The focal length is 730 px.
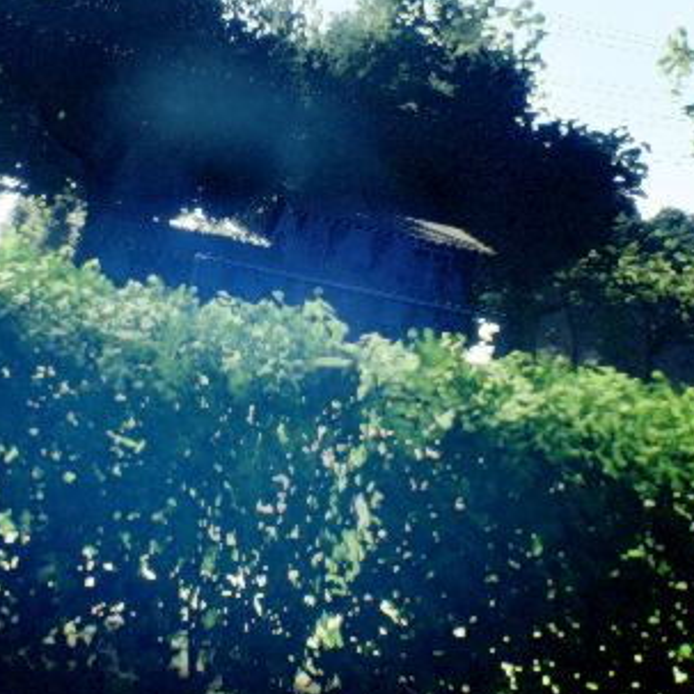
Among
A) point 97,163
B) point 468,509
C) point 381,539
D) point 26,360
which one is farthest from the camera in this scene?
point 97,163

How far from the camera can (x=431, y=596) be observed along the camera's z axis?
336 centimetres

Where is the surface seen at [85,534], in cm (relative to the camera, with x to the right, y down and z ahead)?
(-106, 74, 304)

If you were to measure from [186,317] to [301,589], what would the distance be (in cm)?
132

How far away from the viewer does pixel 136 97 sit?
5193 centimetres

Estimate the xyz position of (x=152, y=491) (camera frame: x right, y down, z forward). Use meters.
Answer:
(-0.83, 0.59, 3.21)

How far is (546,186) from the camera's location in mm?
65394

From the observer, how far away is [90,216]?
5794cm

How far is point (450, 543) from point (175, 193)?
5947cm

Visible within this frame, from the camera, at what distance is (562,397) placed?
147 inches

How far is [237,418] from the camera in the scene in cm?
315

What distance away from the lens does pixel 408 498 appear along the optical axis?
3416mm

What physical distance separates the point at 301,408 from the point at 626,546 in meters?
1.54

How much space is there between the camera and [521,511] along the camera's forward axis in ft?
11.5

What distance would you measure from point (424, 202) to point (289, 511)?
194ft

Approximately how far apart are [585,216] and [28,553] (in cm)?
6253

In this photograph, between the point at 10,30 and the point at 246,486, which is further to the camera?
the point at 10,30

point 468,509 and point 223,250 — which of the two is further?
point 223,250

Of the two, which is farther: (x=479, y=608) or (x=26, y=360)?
(x=479, y=608)

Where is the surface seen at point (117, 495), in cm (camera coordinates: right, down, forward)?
(-95, 60, 311)

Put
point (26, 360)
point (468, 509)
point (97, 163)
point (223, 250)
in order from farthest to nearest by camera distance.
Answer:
point (97, 163), point (223, 250), point (468, 509), point (26, 360)

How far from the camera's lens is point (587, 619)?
348 centimetres

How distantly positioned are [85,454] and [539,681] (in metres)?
2.06
